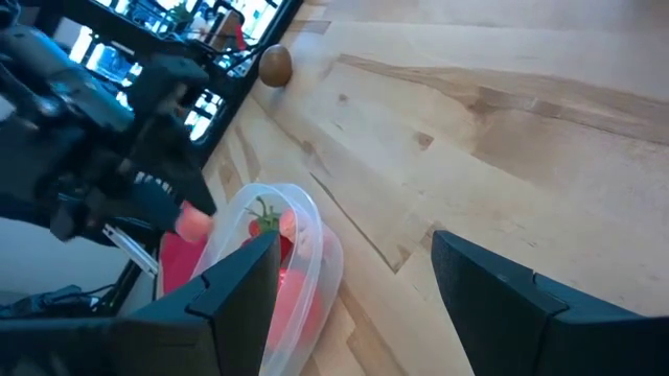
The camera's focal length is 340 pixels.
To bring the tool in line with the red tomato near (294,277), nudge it left.
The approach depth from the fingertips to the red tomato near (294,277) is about 3.5 inches.
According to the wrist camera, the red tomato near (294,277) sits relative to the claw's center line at 3.0 inches down.
